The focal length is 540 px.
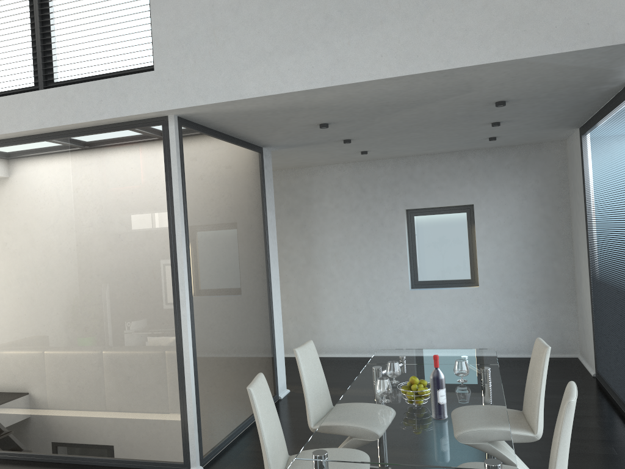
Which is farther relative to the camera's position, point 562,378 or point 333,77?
point 562,378

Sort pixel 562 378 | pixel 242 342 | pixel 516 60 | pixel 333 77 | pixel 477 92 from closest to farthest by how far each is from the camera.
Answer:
pixel 516 60, pixel 333 77, pixel 477 92, pixel 242 342, pixel 562 378

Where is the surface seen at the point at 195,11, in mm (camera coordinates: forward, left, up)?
(3850, 831, 1587)

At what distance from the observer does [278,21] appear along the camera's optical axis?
367cm

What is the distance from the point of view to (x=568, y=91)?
164 inches

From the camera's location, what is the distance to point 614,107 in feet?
14.6

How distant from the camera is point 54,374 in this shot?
4.44 metres

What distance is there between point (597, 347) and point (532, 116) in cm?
255

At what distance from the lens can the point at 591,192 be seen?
219 inches

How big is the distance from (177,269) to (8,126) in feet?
5.98

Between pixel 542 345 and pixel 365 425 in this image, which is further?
pixel 542 345

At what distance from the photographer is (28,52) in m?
4.47

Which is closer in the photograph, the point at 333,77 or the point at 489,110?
the point at 333,77

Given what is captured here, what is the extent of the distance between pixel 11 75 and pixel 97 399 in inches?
109

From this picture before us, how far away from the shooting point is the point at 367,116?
460cm

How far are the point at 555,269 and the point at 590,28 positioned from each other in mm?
4265

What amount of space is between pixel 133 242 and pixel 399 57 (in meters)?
2.40

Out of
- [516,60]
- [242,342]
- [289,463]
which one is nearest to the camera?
[289,463]

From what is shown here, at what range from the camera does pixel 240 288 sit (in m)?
5.04

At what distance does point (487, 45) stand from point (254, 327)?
331cm

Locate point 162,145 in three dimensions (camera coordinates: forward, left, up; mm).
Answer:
(4118, 1145, 680)

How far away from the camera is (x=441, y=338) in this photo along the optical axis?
7.21 metres

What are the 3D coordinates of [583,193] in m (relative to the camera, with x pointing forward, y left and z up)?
(5.90, -2.95, 0.44)
